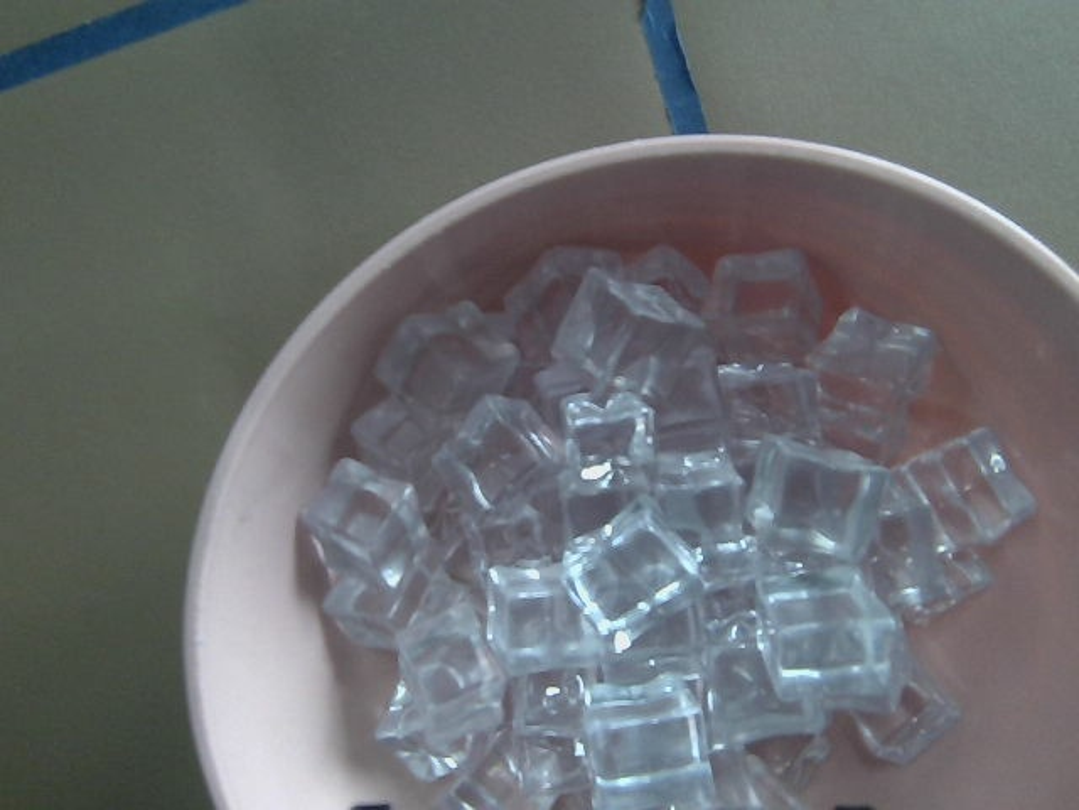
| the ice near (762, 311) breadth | 2.9 centimeters |
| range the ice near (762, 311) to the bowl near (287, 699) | 14.4 centimeters |
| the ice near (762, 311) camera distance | 18.8 centimeters |
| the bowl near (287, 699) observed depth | 17.9 centimeters |
